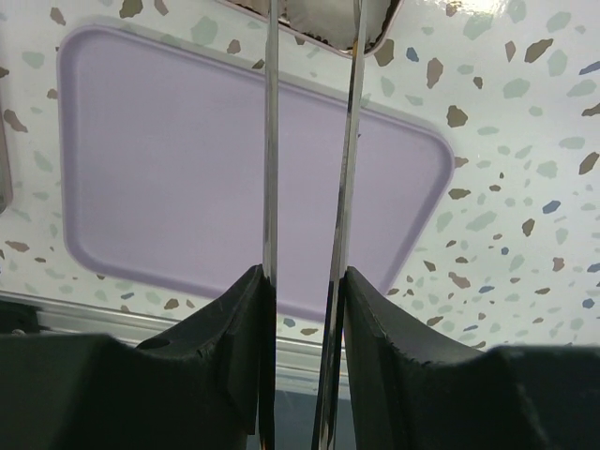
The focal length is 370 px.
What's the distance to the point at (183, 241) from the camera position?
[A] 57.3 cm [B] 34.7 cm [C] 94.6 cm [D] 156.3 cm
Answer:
[B]
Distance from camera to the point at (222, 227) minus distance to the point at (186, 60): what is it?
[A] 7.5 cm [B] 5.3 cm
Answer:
[A]
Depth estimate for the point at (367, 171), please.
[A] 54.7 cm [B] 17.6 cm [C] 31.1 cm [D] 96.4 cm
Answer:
[C]
